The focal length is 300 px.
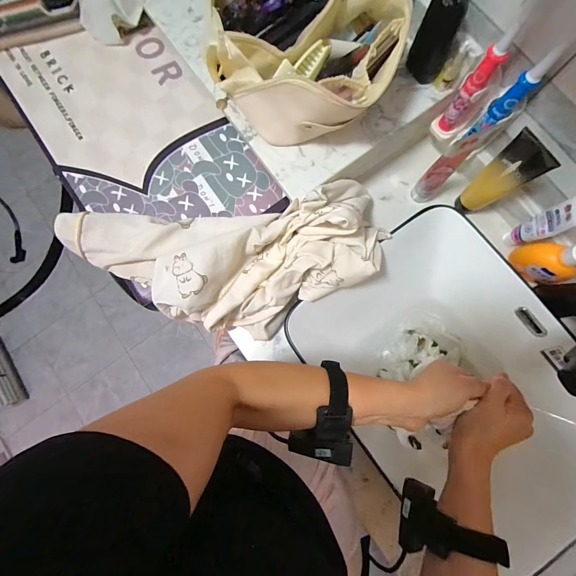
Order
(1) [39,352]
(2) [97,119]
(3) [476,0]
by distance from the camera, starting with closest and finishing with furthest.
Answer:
(3) [476,0] < (2) [97,119] < (1) [39,352]

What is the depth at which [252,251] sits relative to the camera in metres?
0.45

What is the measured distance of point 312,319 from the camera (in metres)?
0.46

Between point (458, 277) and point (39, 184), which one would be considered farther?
point (39, 184)

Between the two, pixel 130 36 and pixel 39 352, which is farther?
pixel 39 352

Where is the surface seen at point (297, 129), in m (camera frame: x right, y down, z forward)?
(0.012, -0.206, 0.388)

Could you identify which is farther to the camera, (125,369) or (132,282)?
(125,369)

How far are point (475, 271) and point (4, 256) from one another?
1568 millimetres

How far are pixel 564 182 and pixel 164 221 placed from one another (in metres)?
0.55

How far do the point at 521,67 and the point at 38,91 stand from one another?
661 millimetres

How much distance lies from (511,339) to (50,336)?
1.37m

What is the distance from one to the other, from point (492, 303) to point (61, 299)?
53.18 inches

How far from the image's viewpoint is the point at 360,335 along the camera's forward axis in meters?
0.51

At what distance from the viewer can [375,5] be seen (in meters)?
0.37

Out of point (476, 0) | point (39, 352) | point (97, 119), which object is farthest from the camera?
point (39, 352)

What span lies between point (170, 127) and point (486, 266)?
1.733 ft

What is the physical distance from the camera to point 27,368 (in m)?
1.05

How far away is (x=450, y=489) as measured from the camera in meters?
0.32

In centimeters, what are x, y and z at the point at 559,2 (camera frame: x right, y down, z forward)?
(26.2, -27.6, 28.8)

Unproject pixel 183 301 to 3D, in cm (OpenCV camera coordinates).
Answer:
(-14.1, 1.8, 40.3)

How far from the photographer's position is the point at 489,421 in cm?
32.1

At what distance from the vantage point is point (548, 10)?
0.30 m

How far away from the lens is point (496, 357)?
1.620ft
